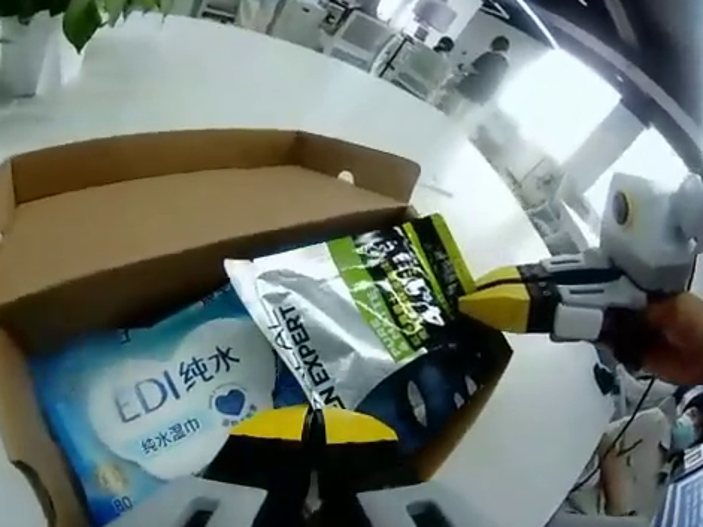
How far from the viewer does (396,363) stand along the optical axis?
154 millimetres

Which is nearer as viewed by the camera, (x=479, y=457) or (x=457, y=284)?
(x=457, y=284)

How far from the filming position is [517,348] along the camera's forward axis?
0.396 metres

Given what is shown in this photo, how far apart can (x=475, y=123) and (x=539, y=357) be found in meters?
3.434

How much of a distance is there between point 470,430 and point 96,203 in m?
0.378

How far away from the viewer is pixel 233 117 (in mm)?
368

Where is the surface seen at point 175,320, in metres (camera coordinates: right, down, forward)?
(-0.096, 0.032, 0.152)

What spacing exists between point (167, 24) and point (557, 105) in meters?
4.820

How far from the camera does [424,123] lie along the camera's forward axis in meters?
0.815

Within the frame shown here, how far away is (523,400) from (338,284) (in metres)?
0.338

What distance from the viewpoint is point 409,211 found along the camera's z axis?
0.256m

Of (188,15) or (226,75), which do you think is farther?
(188,15)

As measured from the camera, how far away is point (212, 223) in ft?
0.519

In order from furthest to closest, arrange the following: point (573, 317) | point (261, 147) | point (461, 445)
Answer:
point (261, 147), point (461, 445), point (573, 317)

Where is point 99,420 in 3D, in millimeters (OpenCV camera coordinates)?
(-122, 80, 103)

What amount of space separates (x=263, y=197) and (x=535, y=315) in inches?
7.69

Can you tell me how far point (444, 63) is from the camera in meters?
2.419

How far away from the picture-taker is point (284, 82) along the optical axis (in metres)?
0.518

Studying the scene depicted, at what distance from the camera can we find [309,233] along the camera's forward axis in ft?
0.623

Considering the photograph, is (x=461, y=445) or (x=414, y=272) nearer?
(x=414, y=272)

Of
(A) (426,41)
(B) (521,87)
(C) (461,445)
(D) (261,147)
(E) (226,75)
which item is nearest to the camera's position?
(C) (461,445)

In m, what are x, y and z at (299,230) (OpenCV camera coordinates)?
(-0.030, -0.019, 0.182)

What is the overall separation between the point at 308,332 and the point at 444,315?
96mm
